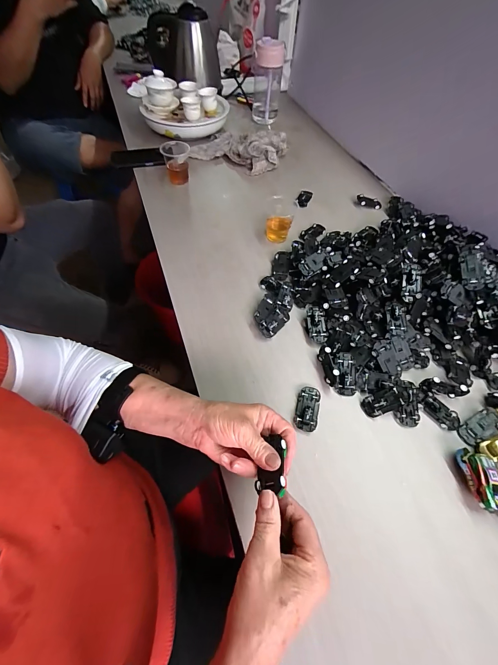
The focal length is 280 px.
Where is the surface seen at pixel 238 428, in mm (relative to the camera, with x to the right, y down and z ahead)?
(-11, 100, 298)

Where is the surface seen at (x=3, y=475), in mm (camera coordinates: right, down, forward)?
(-168, 98, 195)

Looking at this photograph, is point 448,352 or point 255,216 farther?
point 255,216

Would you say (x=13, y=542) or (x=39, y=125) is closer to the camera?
(x=13, y=542)

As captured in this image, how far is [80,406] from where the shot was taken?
331mm

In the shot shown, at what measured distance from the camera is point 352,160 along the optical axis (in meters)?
0.782

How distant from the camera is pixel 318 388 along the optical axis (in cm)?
42.8

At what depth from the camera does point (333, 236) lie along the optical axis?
599 mm

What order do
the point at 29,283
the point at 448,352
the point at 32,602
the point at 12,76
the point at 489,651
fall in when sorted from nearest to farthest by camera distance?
1. the point at 32,602
2. the point at 489,651
3. the point at 448,352
4. the point at 29,283
5. the point at 12,76

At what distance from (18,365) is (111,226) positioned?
86.6 centimetres

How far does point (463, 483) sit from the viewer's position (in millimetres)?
370

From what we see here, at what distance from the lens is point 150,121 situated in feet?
2.472

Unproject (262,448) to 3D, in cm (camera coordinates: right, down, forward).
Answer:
(1.4, 12.1, 29.6)

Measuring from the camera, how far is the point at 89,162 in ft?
3.403

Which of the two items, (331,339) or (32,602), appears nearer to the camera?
(32,602)

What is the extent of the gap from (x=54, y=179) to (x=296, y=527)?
54.94 inches

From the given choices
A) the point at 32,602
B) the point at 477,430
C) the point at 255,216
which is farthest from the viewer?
the point at 255,216

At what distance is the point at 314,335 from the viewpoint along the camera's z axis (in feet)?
1.548

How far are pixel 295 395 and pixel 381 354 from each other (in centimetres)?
14.9

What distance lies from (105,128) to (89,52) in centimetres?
22.1

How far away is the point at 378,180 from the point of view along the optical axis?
0.740 meters

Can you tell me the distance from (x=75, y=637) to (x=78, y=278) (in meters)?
0.966

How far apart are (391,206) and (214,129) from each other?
1.701 ft
